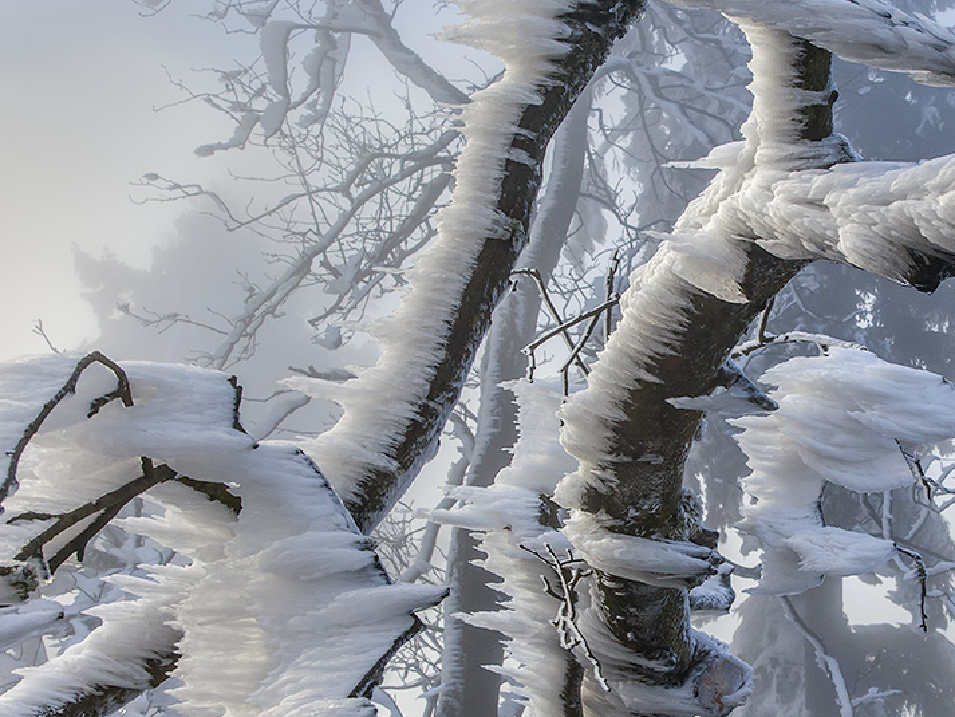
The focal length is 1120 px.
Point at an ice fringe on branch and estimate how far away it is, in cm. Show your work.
Pixel: (839, 449)
Opposite edges: (756, 591), (906, 366)
Apparent span = sqrt((906 - 756)**2 + (591 - 366)**2) = 270 px
Physical span ~ 52.6 cm
Distance from the camera = focal length * physical span / apparent span = 1120 * 52.6 / 270 = 218.2 cm
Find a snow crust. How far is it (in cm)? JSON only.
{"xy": [465, 216], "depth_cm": 245.6}
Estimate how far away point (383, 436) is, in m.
2.38
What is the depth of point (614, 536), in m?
2.23
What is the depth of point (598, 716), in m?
2.49
